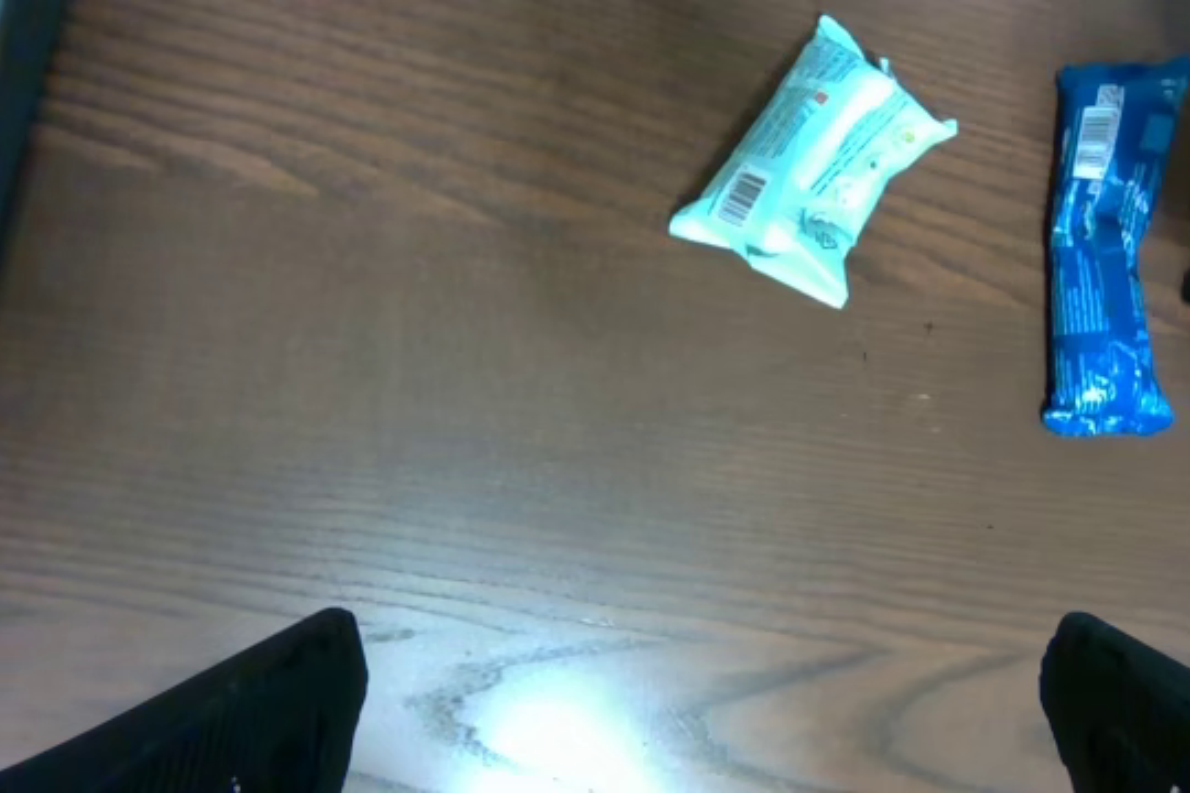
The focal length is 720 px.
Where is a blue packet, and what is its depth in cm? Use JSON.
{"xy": [1122, 98], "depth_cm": 35.6}
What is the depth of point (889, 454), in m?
0.356
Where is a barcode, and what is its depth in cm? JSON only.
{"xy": [741, 197], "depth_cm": 31.0}
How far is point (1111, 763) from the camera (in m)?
0.082
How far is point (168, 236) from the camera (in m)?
0.291
